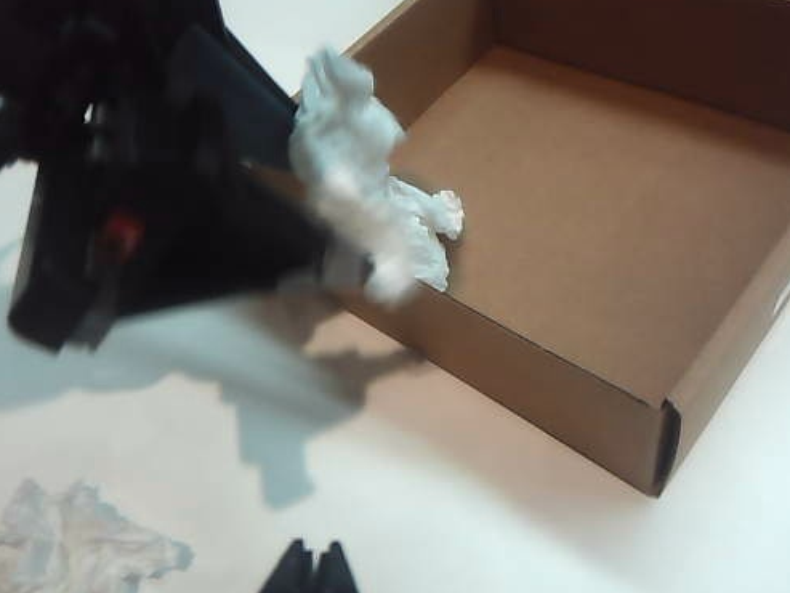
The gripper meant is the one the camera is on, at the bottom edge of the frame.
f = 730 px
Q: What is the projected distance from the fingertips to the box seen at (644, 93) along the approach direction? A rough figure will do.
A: 30 cm
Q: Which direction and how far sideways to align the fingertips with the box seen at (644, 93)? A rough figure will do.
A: right 13 cm
